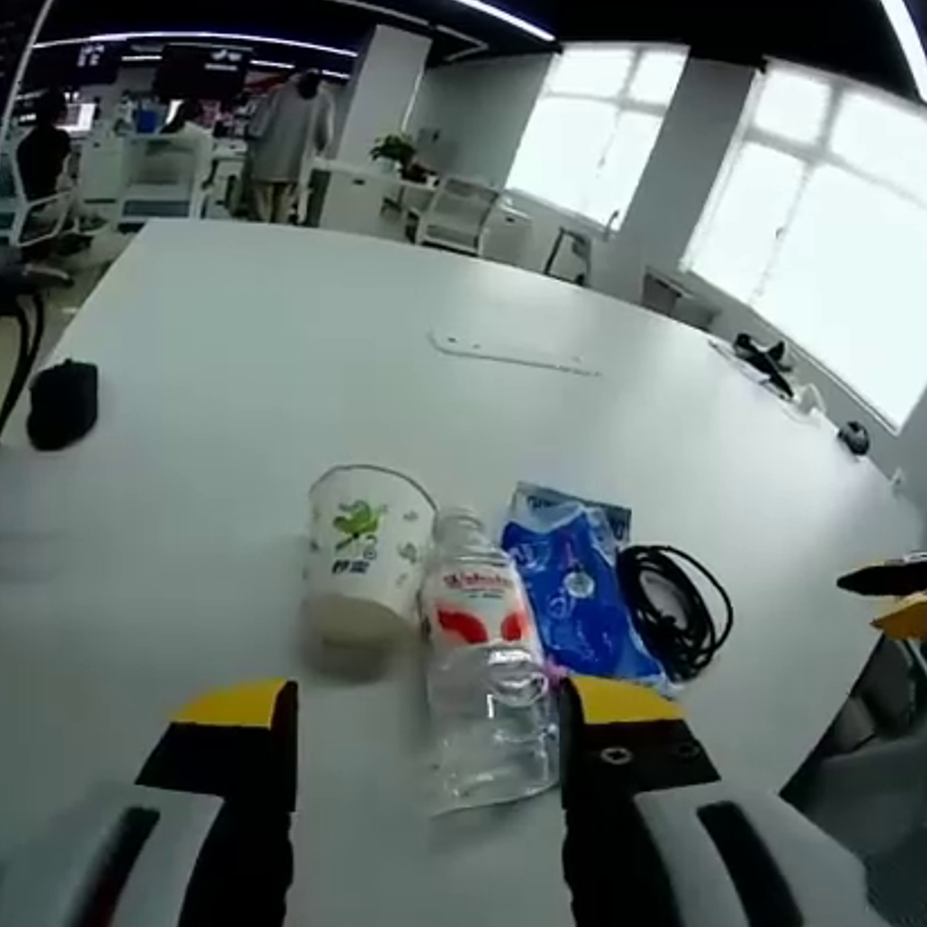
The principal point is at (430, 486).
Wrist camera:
**What is the 3D position of the cup relative to the camera, given as x, y, z in centimetres with axes x right, y down, z forward?**
(-2.8, 2.1, 23.2)

**Estimate the offset from the camera to the black mouse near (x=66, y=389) in centimetres, expressed along x right, y down, z forward.**
(-27.1, -6.4, 27.5)

**What would the coordinates of the blue packet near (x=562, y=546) be in the camera's reference frame (x right, y down, z forward), in centimetres?**
(8.7, 4.7, 30.3)

